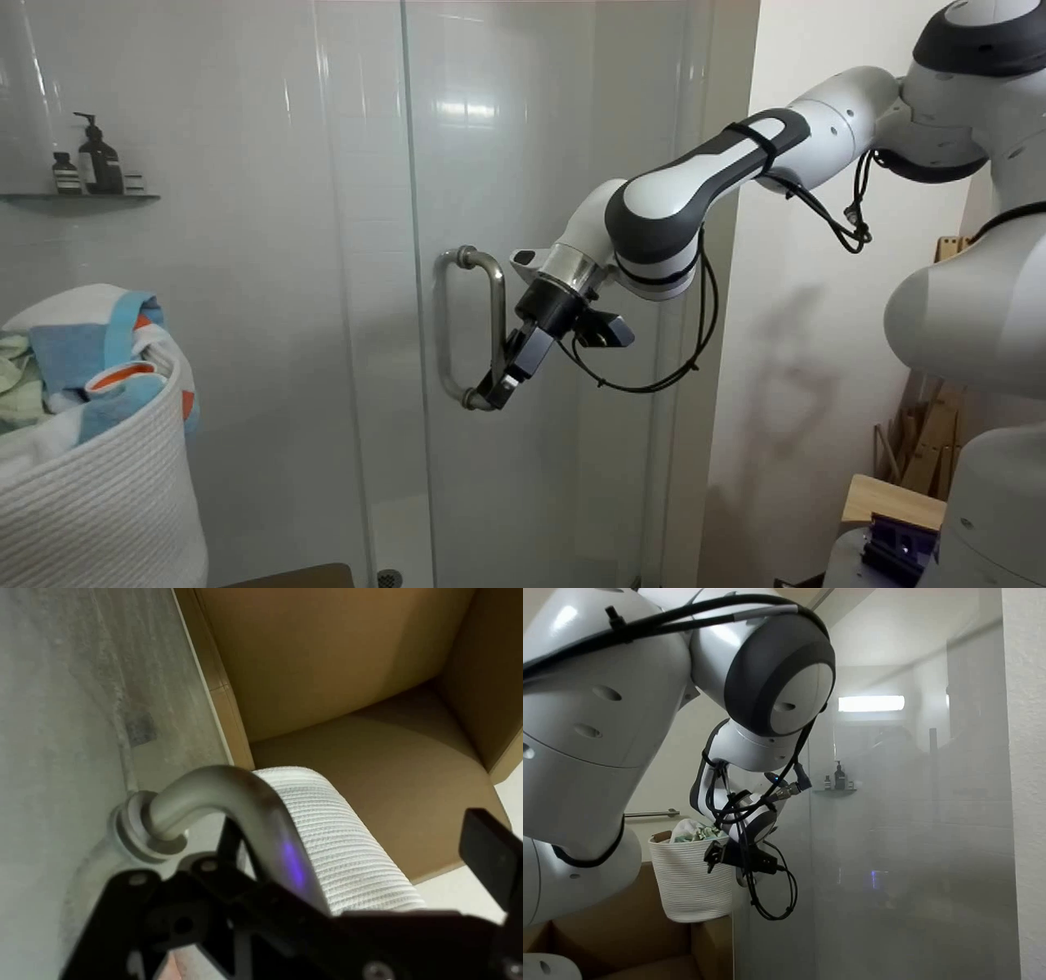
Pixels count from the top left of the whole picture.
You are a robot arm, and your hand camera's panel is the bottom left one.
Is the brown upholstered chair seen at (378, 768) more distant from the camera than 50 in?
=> no
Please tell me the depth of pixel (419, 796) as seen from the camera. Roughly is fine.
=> The camera is 0.95 m from pixel (419, 796).
